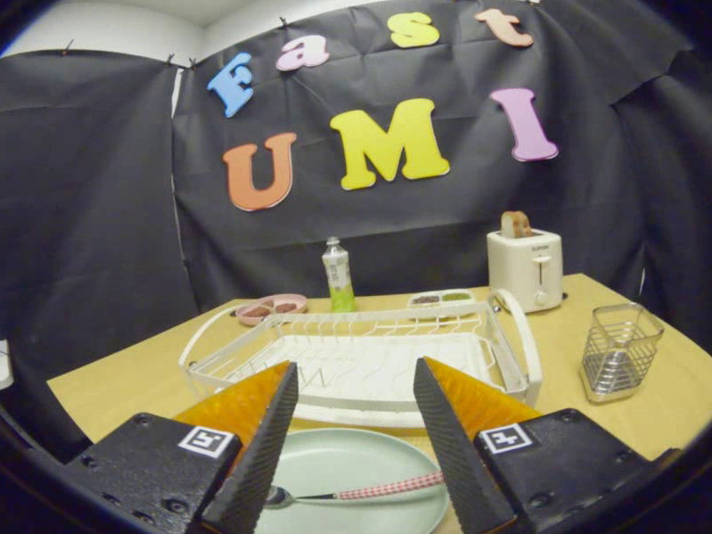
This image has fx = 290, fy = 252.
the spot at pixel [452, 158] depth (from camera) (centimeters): 78
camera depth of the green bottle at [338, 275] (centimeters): 65
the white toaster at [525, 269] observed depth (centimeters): 47
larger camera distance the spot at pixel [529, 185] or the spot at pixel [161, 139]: spot at pixel [161, 139]
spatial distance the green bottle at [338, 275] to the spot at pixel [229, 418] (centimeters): 56
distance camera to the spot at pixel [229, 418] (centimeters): 9
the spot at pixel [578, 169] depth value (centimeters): 67
